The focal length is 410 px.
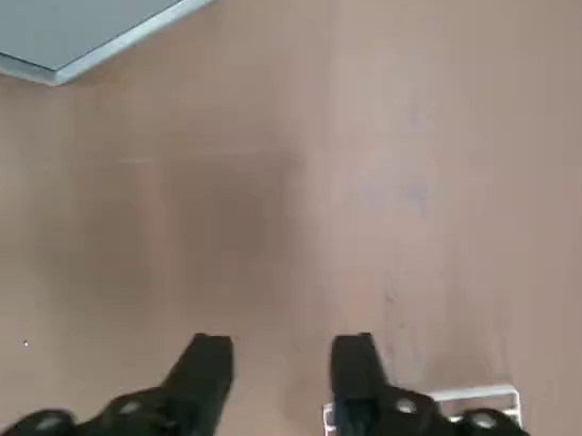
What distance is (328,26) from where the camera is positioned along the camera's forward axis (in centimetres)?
42.7

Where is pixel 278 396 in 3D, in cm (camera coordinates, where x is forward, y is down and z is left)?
(49.3, 21.5, 1.5)

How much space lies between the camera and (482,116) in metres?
0.43

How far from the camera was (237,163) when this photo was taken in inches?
17.97

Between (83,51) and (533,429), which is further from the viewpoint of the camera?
(533,429)

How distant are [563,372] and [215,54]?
0.53m

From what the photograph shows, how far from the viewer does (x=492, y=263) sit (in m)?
0.45

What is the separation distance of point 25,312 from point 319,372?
0.36 metres

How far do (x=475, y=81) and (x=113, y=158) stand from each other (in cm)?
40.1

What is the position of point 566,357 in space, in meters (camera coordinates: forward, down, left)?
(0.455, 0.162, -0.318)

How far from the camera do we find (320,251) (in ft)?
1.52

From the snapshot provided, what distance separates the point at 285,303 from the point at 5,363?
1.175 ft

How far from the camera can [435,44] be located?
1.377ft

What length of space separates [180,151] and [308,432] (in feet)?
1.20

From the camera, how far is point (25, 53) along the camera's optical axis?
1.286 ft

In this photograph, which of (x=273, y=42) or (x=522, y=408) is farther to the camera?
(x=522, y=408)

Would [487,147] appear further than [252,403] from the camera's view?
No

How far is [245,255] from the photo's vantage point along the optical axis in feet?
1.54

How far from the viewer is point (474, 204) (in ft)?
1.44

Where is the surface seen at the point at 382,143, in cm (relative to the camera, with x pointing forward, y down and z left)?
(43.9, -8.1, -9.8)

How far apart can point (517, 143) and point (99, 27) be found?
0.44 meters
